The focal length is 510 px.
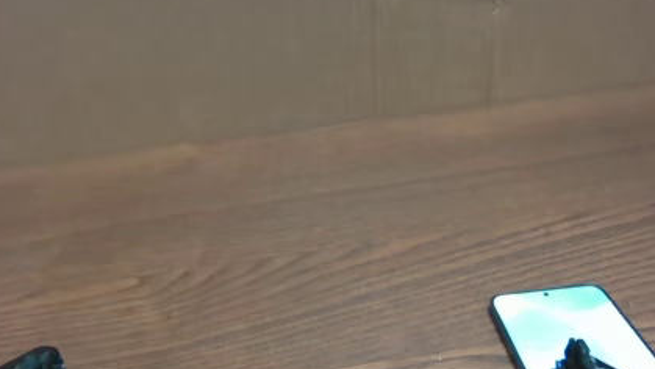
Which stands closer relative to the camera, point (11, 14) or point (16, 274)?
point (16, 274)

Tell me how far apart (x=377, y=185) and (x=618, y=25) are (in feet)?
1.287

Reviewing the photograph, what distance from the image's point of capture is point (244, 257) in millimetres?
405

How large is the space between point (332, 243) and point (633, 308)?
215mm

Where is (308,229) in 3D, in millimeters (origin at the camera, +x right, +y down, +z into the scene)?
(-16, 38, 435)

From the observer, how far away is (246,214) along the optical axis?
46.2cm

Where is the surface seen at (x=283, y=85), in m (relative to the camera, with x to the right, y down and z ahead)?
(-0.052, -0.117, 0.602)

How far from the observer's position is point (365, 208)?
0.456 metres

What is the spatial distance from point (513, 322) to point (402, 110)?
0.371 metres

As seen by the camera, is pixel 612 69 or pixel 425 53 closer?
pixel 425 53

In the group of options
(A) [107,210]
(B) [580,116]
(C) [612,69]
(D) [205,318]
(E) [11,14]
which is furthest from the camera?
(C) [612,69]

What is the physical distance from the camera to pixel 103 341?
13.13 inches

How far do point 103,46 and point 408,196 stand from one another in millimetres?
367

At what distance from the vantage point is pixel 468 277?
0.366 m

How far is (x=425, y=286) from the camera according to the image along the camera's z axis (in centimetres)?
36.0

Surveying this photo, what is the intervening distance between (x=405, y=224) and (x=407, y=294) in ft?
0.284

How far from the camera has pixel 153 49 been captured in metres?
0.562

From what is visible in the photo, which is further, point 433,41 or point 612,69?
point 612,69

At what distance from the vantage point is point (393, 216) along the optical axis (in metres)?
0.442

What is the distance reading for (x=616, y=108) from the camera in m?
0.611

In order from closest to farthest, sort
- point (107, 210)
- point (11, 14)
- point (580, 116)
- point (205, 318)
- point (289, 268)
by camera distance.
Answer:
1. point (205, 318)
2. point (289, 268)
3. point (107, 210)
4. point (11, 14)
5. point (580, 116)

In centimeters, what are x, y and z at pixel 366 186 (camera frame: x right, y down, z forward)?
(3.7, 0.3, 49.0)

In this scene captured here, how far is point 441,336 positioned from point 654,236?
201mm
